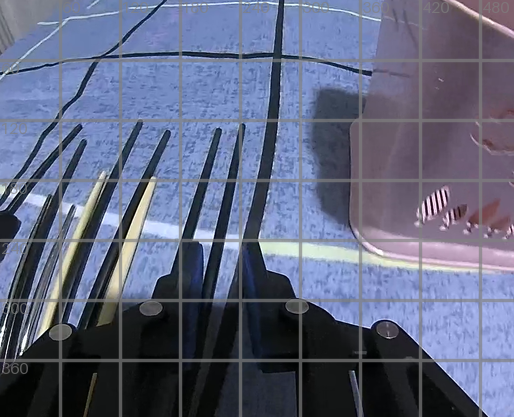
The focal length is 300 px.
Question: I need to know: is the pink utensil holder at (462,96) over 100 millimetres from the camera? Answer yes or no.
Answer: no

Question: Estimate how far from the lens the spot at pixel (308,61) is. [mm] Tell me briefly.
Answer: Roughly 209 millimetres from the viewpoint.

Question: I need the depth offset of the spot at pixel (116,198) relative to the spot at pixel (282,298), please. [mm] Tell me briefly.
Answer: The spot at pixel (116,198) is farther by 56 millimetres.

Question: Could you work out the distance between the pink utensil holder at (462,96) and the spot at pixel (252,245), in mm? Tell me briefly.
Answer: I'd say 95 millimetres.

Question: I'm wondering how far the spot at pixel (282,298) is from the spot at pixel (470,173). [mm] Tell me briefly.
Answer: It comes to 77 millimetres.

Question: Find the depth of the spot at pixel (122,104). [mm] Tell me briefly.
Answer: Estimated at 187 millimetres.

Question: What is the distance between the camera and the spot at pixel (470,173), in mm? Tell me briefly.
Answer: The depth is 83 millimetres.

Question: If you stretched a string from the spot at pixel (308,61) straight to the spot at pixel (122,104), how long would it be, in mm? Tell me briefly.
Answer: Around 146 millimetres, point to point.

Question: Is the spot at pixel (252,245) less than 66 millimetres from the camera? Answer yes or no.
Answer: no

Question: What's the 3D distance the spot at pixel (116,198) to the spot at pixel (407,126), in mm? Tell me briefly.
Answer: Somewhere around 139 millimetres.

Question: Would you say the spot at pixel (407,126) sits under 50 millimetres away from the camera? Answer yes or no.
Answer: no

